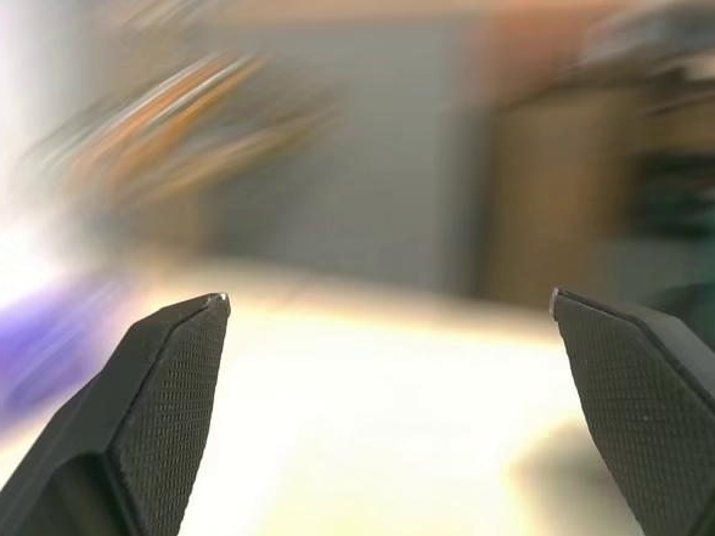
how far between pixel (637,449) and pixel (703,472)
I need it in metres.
0.012 metres.
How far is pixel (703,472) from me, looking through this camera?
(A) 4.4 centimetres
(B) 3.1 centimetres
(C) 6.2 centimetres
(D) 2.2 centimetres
C
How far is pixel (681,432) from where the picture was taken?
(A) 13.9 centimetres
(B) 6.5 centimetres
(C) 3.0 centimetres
B
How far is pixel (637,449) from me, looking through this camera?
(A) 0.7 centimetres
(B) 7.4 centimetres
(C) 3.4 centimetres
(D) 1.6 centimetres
B
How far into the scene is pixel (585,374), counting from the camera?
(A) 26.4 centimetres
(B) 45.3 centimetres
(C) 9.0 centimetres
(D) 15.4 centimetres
C
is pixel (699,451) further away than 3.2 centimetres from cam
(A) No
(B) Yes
B
